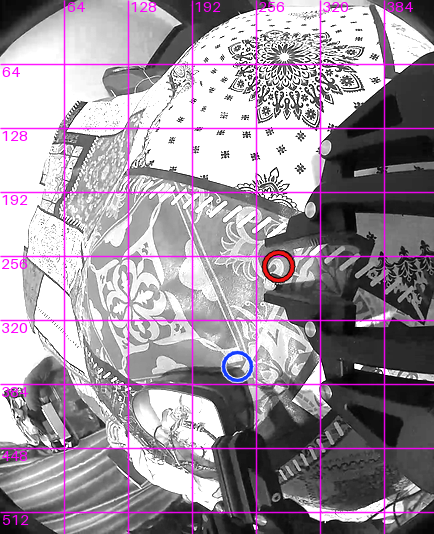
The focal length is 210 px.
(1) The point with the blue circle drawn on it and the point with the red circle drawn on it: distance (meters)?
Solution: 0.077 meters.
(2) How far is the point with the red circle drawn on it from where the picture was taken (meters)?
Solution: 0.124 meters.
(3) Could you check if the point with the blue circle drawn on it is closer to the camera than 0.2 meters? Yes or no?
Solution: Yes.
